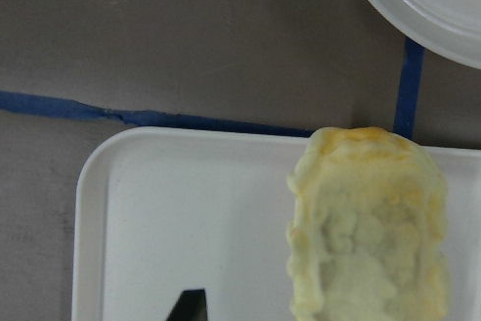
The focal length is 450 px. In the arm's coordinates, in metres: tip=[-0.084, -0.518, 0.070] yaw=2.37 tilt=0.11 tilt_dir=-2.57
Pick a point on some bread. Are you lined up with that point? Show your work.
Bread: pixel (371, 231)
Spot straight below the gripper: (336, 272)
Gap right in the image ≈ 0.014 m
Gap up in the image ≈ 0.017 m
Image right, in the arm's axes = (cos(yaw), sin(yaw)) = (cos(2.37), sin(2.37)) = (-0.717, 0.697)
Image up, in the arm's axes = (-sin(yaw), cos(yaw)) = (-0.697, -0.717)
Move = gap right * image right + gap up * image up = 0.014 * (-0.717, 0.697) + 0.017 * (-0.697, -0.717) = (-0.022, -0.002) m
New position = tip + move = (-0.084, -0.518) + (-0.022, -0.002) = (-0.106, -0.520) m
Length of the move = sqrt((-0.022)^2 + (-0.002)^2) = 0.022 m
Lined up (within 0.02 m)? 0.022 >= 0.02, so no
